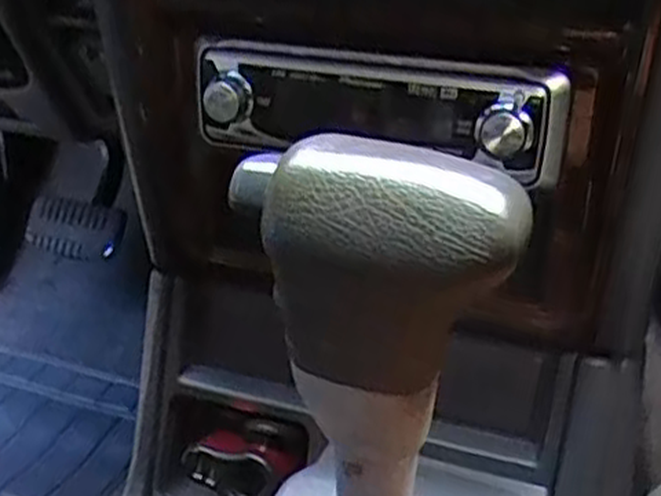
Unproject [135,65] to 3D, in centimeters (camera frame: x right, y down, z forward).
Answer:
(-10.0, -9.4, 43.7)

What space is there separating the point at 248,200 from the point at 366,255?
0.045 meters

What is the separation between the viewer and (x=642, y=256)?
0.623m

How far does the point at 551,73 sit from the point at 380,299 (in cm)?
17.6

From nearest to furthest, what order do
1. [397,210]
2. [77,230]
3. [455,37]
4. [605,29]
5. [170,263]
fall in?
[397,210]
[605,29]
[455,37]
[170,263]
[77,230]

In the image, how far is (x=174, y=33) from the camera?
0.433 metres

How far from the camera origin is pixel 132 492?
515mm

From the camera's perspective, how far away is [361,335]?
0.252 meters

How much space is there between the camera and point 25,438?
88.7cm

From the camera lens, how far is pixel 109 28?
0.427 metres

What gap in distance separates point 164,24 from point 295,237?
226 millimetres

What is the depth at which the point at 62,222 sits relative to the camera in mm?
958

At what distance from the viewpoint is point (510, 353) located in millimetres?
449

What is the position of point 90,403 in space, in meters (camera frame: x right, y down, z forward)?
(-0.265, 0.171, 0.934)

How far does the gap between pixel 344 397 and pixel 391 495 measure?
4.5 cm

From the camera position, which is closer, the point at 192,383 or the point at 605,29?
the point at 605,29

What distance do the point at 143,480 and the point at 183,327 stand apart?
0.098 m

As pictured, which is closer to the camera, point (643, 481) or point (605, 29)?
point (605, 29)

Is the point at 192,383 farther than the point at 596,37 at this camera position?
Yes

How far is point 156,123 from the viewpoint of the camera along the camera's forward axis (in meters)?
0.454

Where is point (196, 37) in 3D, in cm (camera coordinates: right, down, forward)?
(-6.8, -10.7, 43.1)

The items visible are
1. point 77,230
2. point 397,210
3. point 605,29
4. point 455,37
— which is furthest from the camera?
point 77,230

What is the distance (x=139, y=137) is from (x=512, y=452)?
0.864 ft
